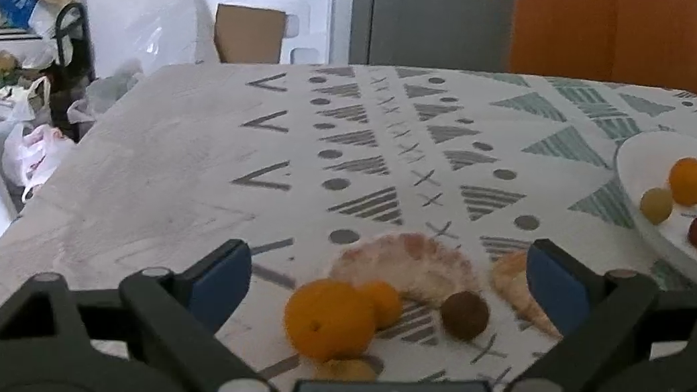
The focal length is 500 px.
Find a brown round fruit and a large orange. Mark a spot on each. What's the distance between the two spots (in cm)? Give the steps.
Brown round fruit: pixel (465, 316), depth ~ 23.7 cm
Large orange: pixel (329, 319), depth ~ 20.8 cm
Gap across the image ~ 6.5 cm
Depth gap = 23.7 - 20.8 = 2.9 cm
Straight-line distance = sqrt(gap across the image**2 + depth gap**2) = sqrt(6.5**2 + 2.9**2) = 7.1 cm
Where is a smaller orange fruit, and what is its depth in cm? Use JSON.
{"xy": [385, 301], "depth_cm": 24.1}
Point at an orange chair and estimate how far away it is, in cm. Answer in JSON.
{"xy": [615, 16], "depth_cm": 83.5}
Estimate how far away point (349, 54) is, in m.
1.79
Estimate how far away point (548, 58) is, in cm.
76.4
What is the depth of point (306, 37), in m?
1.72
